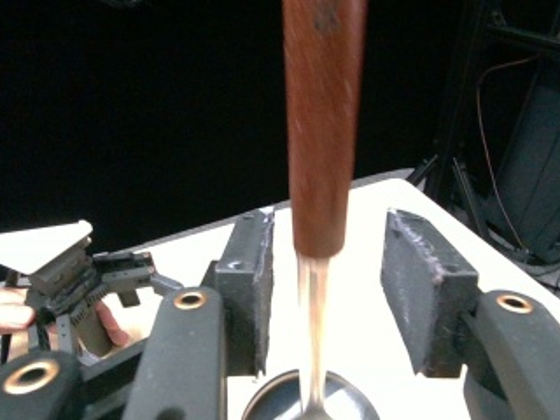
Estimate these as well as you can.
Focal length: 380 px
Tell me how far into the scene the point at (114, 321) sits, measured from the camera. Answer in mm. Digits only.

393

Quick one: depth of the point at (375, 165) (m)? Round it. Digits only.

1.39

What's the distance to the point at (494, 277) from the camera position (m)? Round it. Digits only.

0.46

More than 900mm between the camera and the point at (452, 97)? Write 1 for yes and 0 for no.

1

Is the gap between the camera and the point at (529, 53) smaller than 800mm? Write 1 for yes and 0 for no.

0

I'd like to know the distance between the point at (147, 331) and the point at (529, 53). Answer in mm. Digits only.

1220

